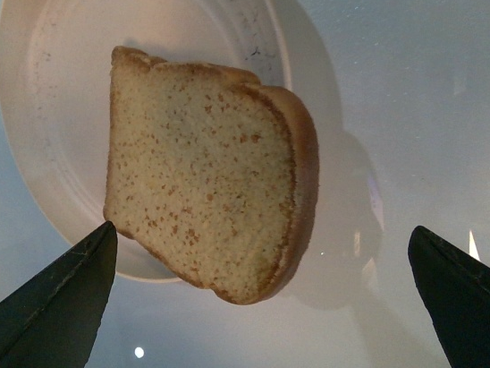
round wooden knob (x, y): not in frame
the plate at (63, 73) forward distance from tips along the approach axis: 0.183 m
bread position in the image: (201, 181)
